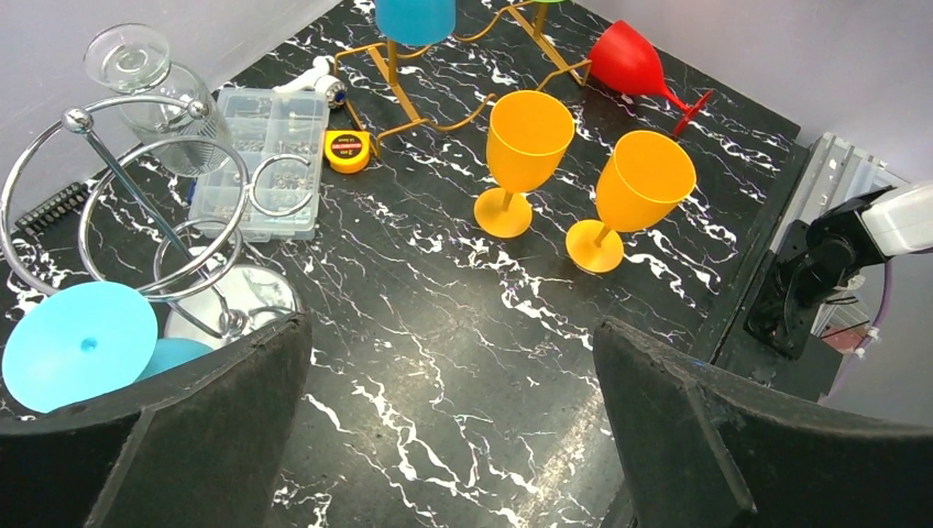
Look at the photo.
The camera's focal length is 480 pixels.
What's the distance to the light-blue disc at (x=83, y=341) from the camera position, in cm?
~26.2cm
How much jaw opening does the tape measure at (x=348, y=142) require, in cm?
~5.5cm
Find the real distance, not the image one, between the tape measure at (x=348, y=142) and the chrome stand at (x=215, y=316). Measure in cm.
~26.7cm
